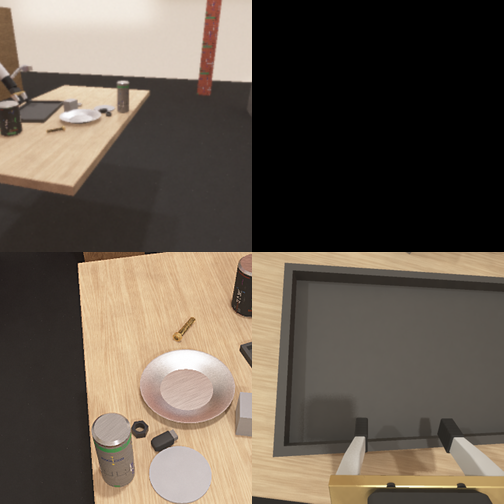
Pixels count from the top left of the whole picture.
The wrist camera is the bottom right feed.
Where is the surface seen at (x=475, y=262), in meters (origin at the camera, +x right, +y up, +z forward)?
(0.119, 0.142, 0.216)

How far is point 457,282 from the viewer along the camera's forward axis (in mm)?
190

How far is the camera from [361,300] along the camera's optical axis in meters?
0.18

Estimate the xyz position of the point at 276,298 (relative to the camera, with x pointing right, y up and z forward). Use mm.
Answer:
(-103, 80, 164)

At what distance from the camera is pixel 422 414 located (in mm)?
168

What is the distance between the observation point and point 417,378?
0.568 ft

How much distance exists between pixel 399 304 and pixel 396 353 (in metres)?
0.06

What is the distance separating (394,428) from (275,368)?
4.90 inches

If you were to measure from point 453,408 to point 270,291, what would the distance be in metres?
0.22

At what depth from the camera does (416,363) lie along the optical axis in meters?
0.18

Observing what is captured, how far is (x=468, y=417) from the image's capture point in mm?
175

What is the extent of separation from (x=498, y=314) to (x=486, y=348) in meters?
0.05

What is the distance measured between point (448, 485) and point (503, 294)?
0.744ft

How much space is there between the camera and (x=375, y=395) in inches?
6.40

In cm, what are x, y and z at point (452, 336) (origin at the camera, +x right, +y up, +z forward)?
(8.0, 4.5, 18.8)

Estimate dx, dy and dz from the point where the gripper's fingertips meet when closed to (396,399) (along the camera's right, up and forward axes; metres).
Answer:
(-0.003, 0.018, 0.030)

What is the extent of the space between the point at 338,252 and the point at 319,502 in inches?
9.82

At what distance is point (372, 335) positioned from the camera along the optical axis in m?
0.17

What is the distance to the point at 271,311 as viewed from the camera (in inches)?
6.34
